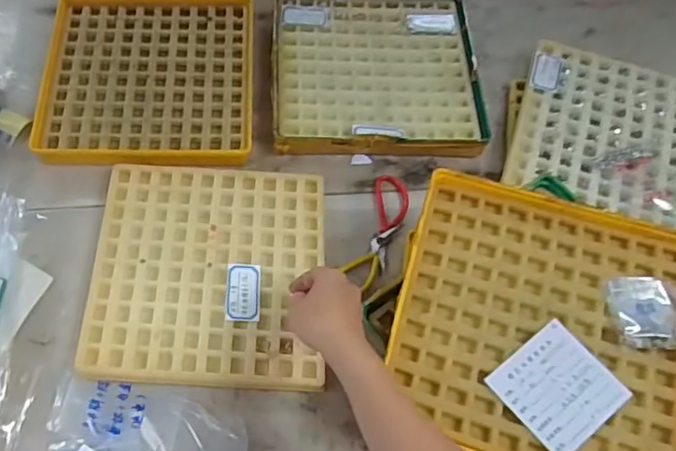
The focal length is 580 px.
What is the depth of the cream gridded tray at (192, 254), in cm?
65.4
